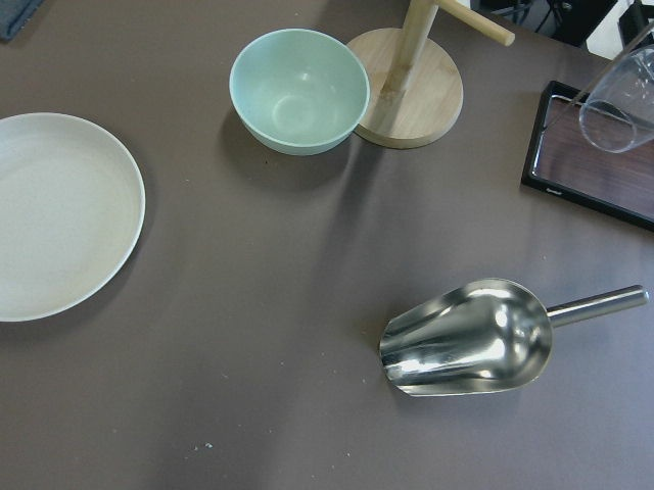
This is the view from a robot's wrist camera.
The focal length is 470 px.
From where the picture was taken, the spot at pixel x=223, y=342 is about 16.8 inches away.
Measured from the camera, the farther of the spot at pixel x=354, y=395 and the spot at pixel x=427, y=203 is the spot at pixel x=427, y=203.
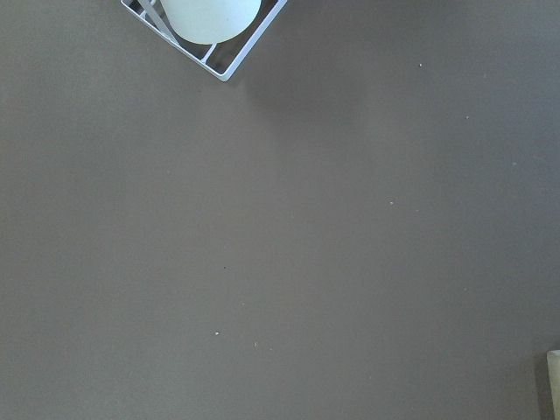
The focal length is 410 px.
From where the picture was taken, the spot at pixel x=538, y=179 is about 14.7 inches away.
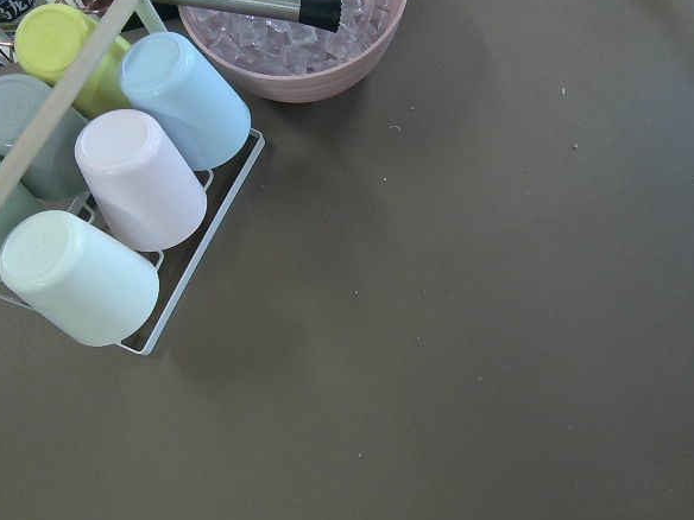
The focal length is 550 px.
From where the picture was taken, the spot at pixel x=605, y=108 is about 20.7 inches away.
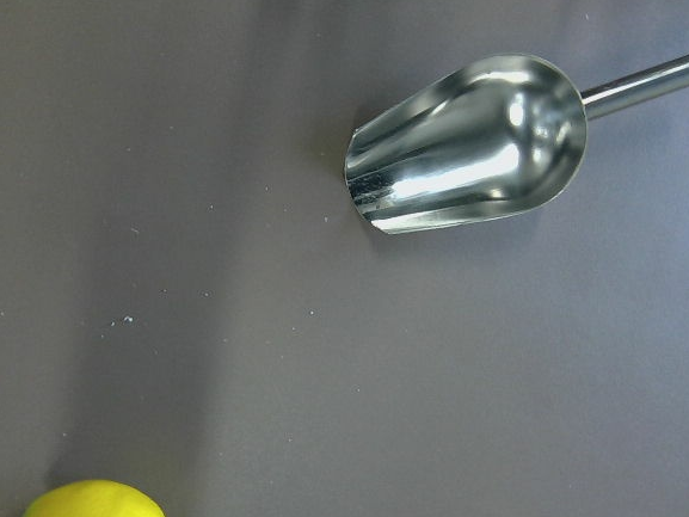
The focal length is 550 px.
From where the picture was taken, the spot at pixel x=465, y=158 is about 13.8 inches away.
